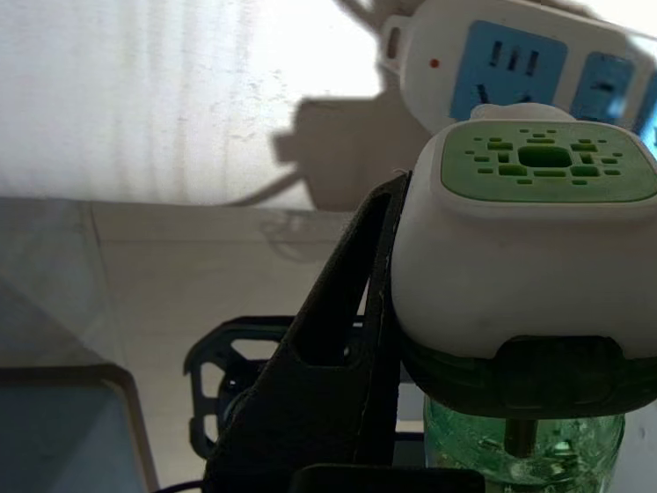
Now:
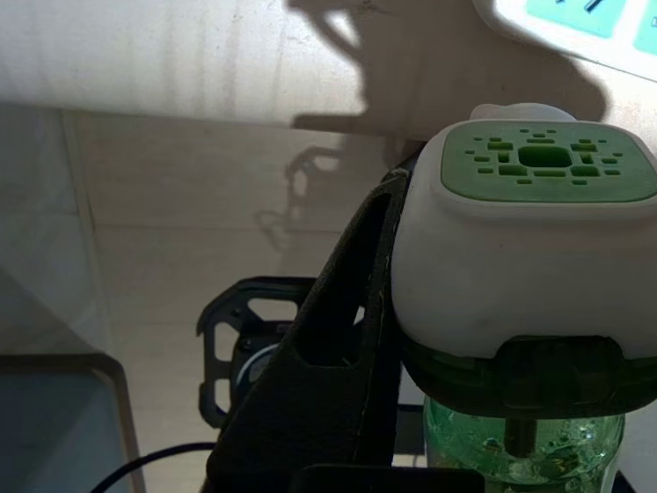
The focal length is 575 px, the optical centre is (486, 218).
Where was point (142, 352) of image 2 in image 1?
[151, 361]
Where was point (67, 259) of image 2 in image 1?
[74, 274]
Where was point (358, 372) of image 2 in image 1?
on the gripper
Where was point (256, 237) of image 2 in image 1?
[256, 249]
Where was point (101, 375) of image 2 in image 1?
[112, 385]
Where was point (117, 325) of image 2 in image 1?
[125, 336]
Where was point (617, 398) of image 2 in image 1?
on the gripper
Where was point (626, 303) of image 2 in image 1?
on the gripper
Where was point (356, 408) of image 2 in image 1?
on the gripper
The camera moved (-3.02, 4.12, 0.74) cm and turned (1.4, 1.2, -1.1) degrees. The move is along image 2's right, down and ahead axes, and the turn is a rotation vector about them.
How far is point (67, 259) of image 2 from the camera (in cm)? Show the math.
Same point in image 1: (74, 274)
Lens distortion: small
With the camera's turn undone = (74, 274) rotated by (-1.4, -1.2, 1.1) degrees = (53, 281)
Shift in y = 281 - 259 = 22 px
Pixels from centre = 281 - 218 = 63 px
Depth = (focal length * move down - pixels from centre * move ahead) / shift = (575 * 4.12 - 63 * 0.74) / 22 = (2369 - 46.62) / 22 = 2322.38 / 22 = 105.6 cm
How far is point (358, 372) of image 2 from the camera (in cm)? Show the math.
Same point in image 1: it moves with the camera, so can't triangulate
Depth: about 7.6 cm
